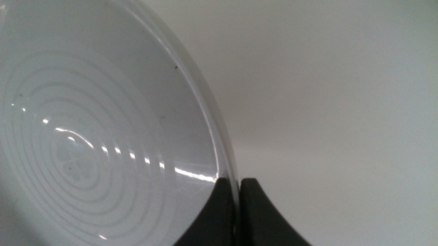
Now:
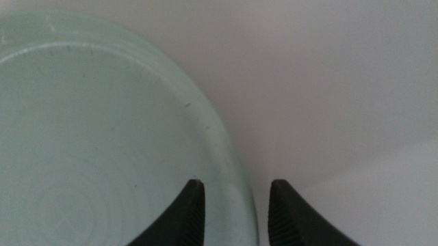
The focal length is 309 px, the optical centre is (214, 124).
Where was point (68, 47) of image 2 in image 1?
out of view
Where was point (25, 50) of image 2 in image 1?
out of view
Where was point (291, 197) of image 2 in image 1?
on the gripper
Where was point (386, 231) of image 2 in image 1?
out of view
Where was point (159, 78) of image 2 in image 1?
out of view
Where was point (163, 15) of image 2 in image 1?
out of view
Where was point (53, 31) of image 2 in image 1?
out of view
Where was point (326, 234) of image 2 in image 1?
on the gripper
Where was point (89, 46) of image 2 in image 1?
out of view
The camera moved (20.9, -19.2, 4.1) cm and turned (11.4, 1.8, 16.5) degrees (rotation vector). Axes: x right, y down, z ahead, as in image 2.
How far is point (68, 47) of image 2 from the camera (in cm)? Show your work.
Same point in image 1: out of view, so can't triangulate
Estimated depth ≈ 14.8 cm
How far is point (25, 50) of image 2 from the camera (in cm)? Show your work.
Same point in image 1: out of view, so can't triangulate
Estimated depth ≈ 15.4 cm
